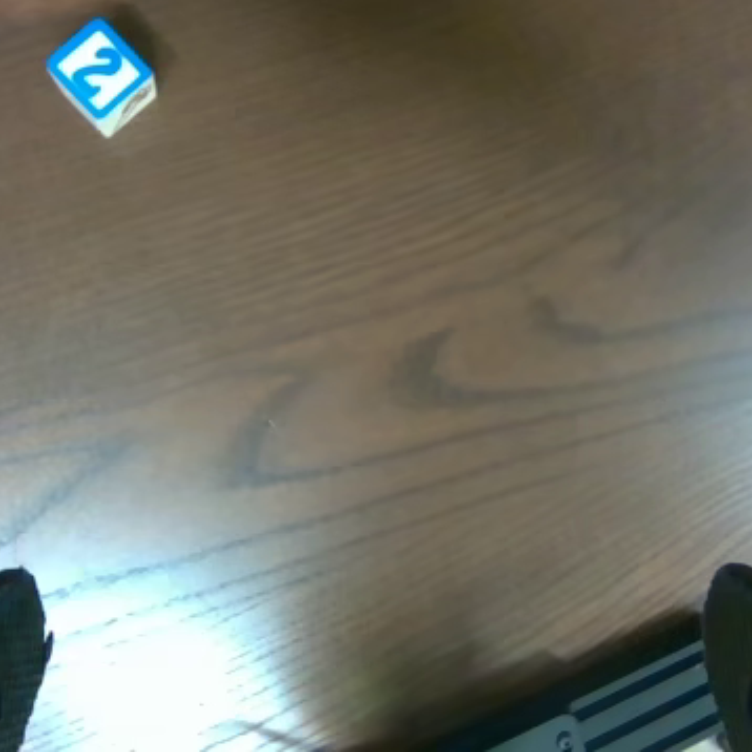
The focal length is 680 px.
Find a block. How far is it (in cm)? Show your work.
Position in the image: (101, 72)
Edge pixels: (72, 104), (131, 50)
Apparent size = √((131 - 72)² + (104 - 50)²) = 80 px
Physical size ≈ 3.1 cm
Distance = focal length × physical size / apparent size = 680 × 3.1 / 80 = 26.4 cm
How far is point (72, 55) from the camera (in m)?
0.263
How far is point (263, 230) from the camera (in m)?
0.317
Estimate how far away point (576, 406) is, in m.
0.364
